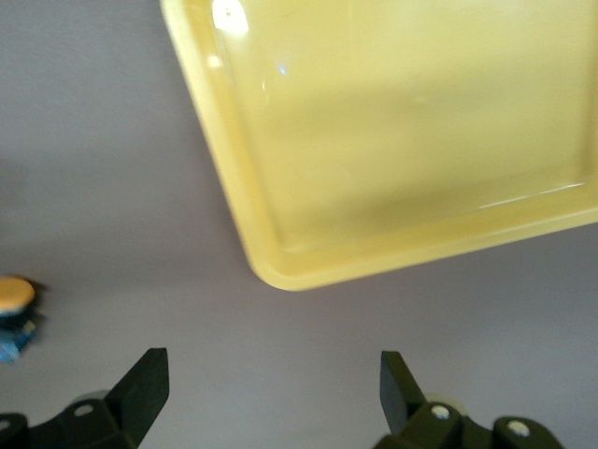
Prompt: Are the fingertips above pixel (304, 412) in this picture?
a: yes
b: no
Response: a

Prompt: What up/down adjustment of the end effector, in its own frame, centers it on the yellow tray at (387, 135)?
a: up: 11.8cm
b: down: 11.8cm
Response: a

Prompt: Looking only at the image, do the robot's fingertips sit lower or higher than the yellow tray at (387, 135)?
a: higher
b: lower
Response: b

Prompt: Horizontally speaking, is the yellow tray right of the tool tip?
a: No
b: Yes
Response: b

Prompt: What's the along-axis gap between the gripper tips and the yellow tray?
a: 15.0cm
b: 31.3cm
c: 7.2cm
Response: a

